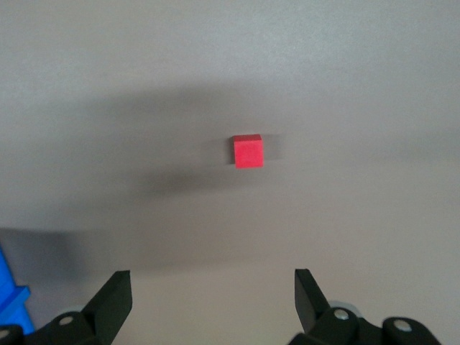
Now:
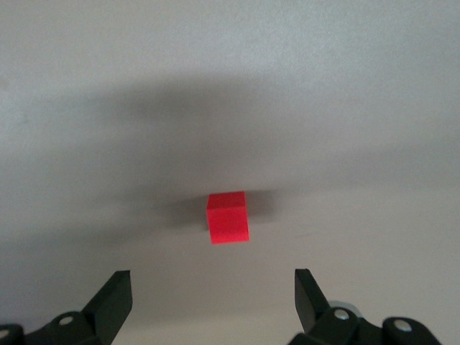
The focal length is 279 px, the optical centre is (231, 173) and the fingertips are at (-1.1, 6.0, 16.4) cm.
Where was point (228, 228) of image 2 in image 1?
[248, 156]
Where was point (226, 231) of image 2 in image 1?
[246, 158]
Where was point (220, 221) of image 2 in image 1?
[242, 151]
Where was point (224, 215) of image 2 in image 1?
[246, 146]
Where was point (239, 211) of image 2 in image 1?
[257, 144]
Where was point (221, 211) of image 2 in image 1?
[243, 143]
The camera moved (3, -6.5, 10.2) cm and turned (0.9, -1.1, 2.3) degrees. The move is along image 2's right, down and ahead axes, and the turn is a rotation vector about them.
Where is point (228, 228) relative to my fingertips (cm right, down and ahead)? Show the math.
Match in image 1: (248, 156)
Lens distortion: small
Corrected for the turn = (248, 156) rotated by (-0.9, 1.1, -2.3) degrees = (253, 160)
Shift in y = 160 - 228 = -68 px
Pixels from centre = 160 - 173 = -13 px
Depth = (focal length × move down - pixels from centre × move ahead) / shift = (279 × (-6.5) - (-13) × 10.2) / (-68) = (-1813.5 - (-132.6)) / (-68) = -1680.9 / (-68) = 24.7 cm
Right of the camera = (x - centre x) × depth / focal length = (228 - 231) × 24.7 / 279 = -0.3 cm
Down from the camera = (y - centre y) × depth / focal length = (228 - 173) × 24.7 / 279 = 4.9 cm
From the fingertips = (right, down, depth) - fingertips = (-0.3, 4.9, 24.7) - (-1.1, 6.0, 16.4) = (0.8, -1.1, 8.3) cm
Between the fingers? no
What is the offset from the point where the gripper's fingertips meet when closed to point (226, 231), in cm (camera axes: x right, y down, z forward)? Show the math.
Match in image 1: (246, 158)
Lens distortion: small
Corrected for the turn = (246, 158) rotated by (-0.9, 1.1, -2.3) degrees = (251, 162)
Shift in y = 162 - 231 = -69 px
Pixels from centre = 162 - 173 = -11 px
Depth = (focal length × move down - pixels from centre × move ahead) / shift = (279 × (-6.5) - (-11) × 10.2) / (-69) = (-1813.5 - (-112.2)) / (-69) = -1701.3 / (-69) = 24.7 cm
Right of the camera = (x - centre x) × depth / focal length = (226 - 231) × 24.7 / 279 = -0.4 cm
Down from the camera = (y - centre y) × depth / focal length = (231 - 173) × 24.7 / 279 = 5.1 cm
From the fingertips = (right, down, depth) - fingertips = (-0.4, 5.1, 24.7) - (-1.1, 6.0, 16.4) = (0.7, -0.9, 8.3) cm
Between the fingers? no
